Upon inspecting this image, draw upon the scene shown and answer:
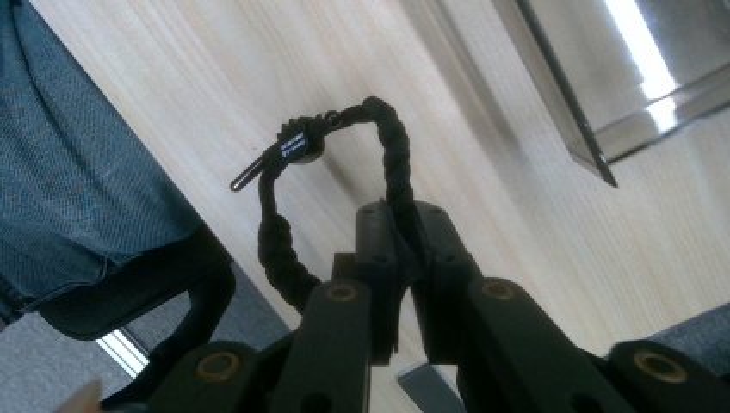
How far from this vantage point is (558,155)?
158mm

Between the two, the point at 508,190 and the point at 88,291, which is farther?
the point at 88,291

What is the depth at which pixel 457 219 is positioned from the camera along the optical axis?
0.558 feet

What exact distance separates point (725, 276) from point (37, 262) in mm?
387

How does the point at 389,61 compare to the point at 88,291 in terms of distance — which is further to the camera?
the point at 88,291

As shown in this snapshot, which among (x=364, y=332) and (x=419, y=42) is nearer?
(x=364, y=332)

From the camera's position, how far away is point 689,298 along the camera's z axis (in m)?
0.17

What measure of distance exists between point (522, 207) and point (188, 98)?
15.5 centimetres

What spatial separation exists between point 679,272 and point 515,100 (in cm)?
11.0

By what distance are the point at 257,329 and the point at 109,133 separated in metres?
0.74

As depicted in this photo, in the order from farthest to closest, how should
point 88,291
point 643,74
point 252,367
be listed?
point 88,291 → point 643,74 → point 252,367

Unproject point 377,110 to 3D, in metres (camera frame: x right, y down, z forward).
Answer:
(0.004, -0.028, 0.111)

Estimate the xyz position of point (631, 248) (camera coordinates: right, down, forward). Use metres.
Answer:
(0.119, 0.019, 0.166)

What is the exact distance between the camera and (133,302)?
357 millimetres

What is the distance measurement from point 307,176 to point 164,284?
0.825ft

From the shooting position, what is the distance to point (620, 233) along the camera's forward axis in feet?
0.54

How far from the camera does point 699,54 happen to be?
0.14 m

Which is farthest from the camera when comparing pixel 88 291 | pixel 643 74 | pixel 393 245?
pixel 88 291

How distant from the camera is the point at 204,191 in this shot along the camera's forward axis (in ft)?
0.58

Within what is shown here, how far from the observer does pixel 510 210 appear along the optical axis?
16.6cm

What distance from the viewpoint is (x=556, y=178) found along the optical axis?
0.16m

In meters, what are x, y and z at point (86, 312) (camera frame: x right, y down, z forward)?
(-0.275, 0.105, 0.368)

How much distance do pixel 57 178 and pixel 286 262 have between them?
185 mm
